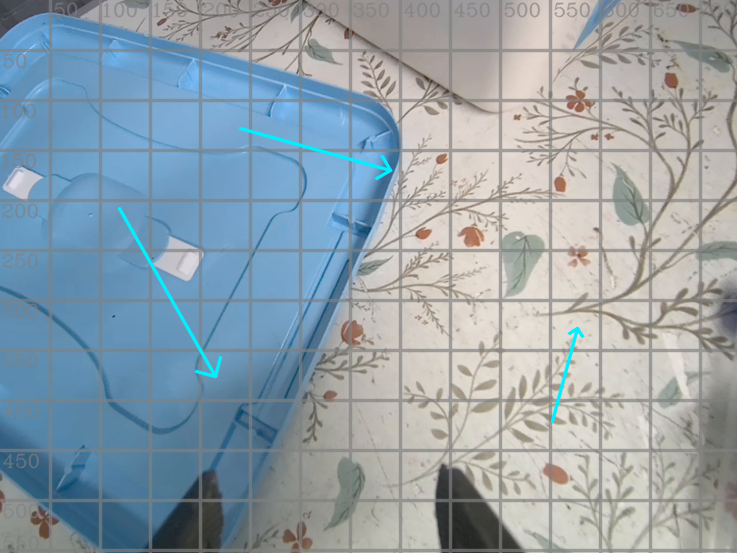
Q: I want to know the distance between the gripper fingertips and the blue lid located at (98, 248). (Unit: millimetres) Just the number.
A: 213
